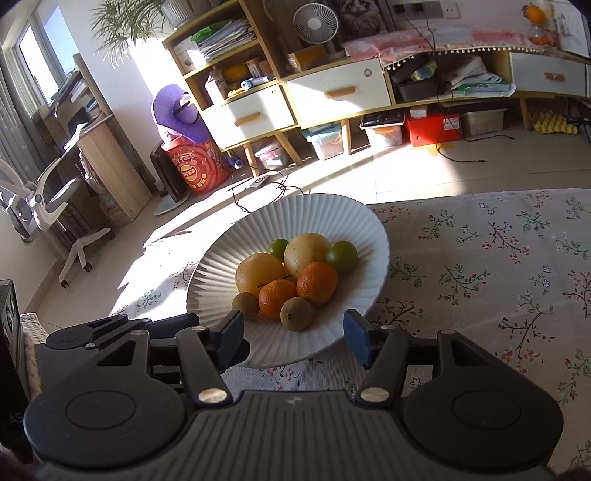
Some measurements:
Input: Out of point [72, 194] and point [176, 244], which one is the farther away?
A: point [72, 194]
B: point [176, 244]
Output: A
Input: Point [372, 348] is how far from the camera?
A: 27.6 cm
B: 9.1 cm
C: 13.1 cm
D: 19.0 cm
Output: B
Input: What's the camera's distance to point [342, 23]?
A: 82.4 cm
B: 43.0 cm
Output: A
